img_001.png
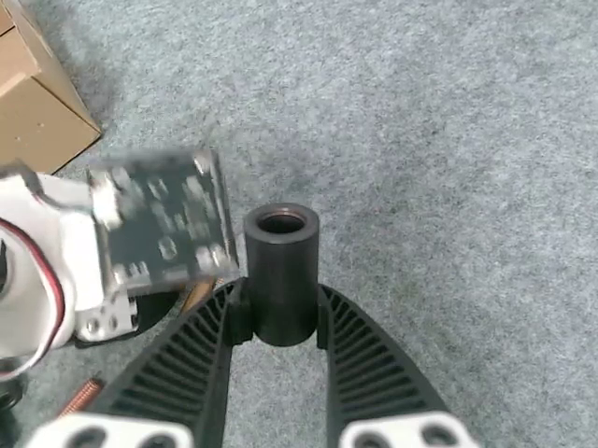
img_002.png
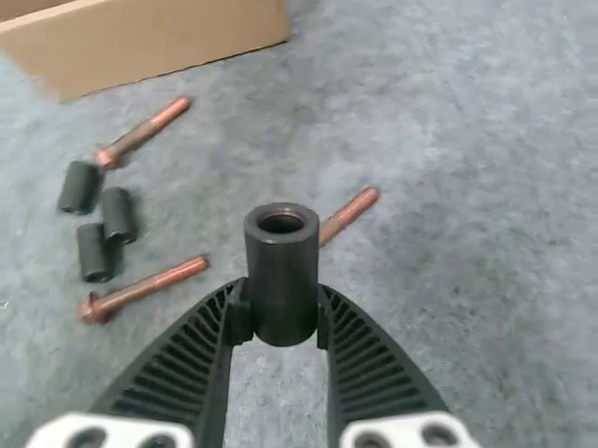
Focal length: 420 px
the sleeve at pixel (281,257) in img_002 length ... 42 millimeters
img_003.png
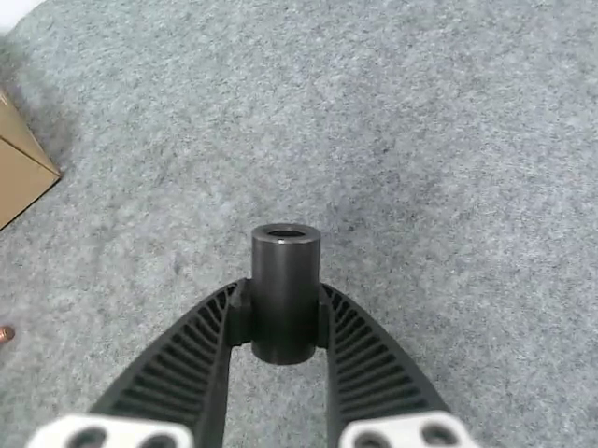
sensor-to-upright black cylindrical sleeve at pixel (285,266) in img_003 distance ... 119 millimeters
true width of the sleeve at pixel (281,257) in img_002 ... 19 millimeters
